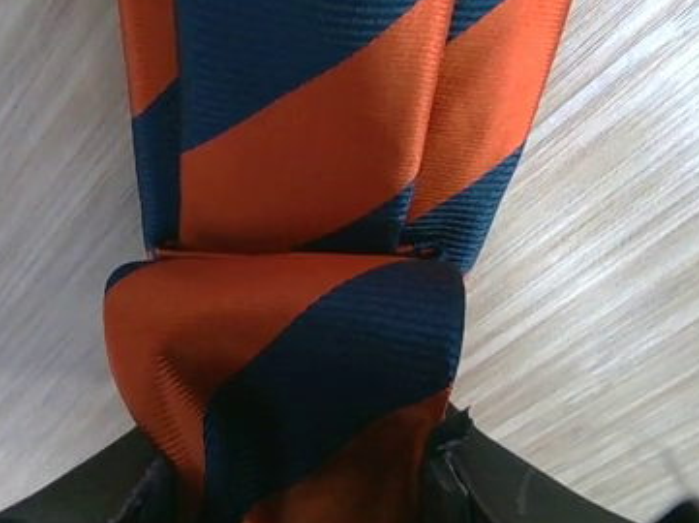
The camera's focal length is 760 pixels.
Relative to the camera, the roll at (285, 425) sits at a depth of 10 centimeters.
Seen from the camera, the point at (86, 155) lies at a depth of 11 centimeters.
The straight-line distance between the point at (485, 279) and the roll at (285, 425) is 6 centimeters.
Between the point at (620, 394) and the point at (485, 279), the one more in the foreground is the point at (485, 279).
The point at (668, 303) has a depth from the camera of 16 centimeters.
